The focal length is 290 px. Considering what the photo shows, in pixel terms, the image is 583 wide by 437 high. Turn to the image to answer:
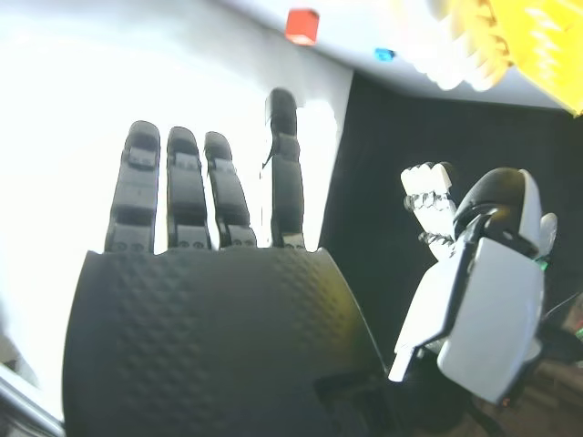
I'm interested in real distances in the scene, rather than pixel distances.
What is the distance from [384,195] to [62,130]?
71.0 cm

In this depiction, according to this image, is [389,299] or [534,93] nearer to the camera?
[534,93]

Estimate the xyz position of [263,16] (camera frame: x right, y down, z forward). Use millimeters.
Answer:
(-41, -307, 397)

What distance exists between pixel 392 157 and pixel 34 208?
747mm

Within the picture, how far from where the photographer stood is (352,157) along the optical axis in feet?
2.528

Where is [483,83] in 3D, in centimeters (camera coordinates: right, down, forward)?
(22.8, -18.2, 33.5)

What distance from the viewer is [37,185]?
0.298 metres

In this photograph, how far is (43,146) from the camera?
29.0 cm

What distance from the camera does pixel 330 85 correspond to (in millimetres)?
598

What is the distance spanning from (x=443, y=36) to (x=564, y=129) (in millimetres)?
642

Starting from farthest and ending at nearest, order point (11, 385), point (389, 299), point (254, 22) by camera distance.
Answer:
point (389, 299), point (254, 22), point (11, 385)

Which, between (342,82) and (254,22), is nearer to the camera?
(254,22)

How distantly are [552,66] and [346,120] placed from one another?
17.67 inches

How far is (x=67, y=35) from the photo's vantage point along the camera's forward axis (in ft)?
0.893

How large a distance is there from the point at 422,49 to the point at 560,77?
0.159 metres

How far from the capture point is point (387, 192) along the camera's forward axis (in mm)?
798

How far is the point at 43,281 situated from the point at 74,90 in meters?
0.224

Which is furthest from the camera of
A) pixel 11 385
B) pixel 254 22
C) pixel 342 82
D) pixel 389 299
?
pixel 389 299

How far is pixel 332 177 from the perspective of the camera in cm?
75.6

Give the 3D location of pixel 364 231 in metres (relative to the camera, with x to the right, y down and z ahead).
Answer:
(0.207, -0.009, 0.838)

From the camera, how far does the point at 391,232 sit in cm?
81.8

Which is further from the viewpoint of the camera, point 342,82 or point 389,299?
point 389,299

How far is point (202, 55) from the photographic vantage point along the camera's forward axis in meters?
0.379
